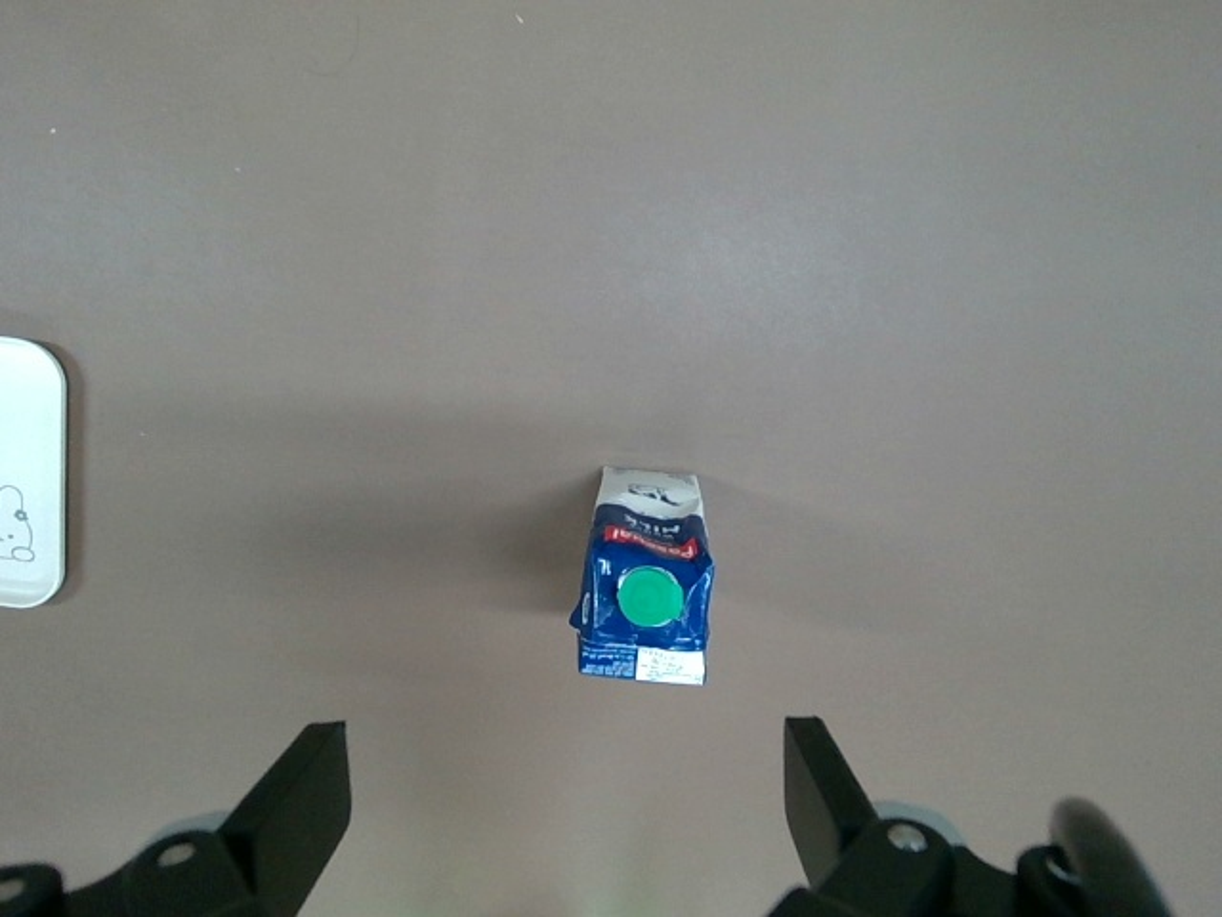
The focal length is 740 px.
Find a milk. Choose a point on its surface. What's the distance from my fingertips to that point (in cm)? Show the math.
Where the fingertips would meet: at (566, 730), depth ~ 16.4 cm
Milk: at (646, 604), depth ~ 39.6 cm
Forward = object depth - fingertip depth = 39.6 - 16.4 = 23.2 cm
Right of the fingertips ~ 2.7 cm
Down from the fingertips ~ 1.7 cm
Distance = sqrt(forward**2 + right**2 + down**2) = sqrt(23.2**2 + 2.7**2 + 1.7**2) = 23.4 cm
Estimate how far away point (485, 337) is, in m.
0.575
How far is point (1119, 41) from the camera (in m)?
0.533
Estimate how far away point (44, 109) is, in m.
0.549
